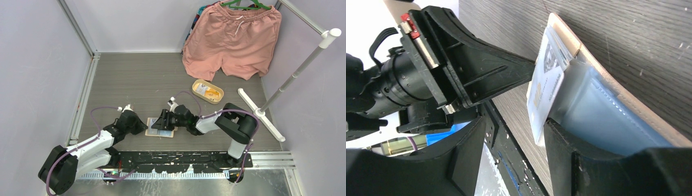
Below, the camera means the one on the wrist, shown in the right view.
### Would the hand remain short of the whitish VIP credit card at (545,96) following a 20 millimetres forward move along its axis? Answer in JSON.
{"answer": false}

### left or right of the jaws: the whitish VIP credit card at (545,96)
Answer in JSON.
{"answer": "right"}

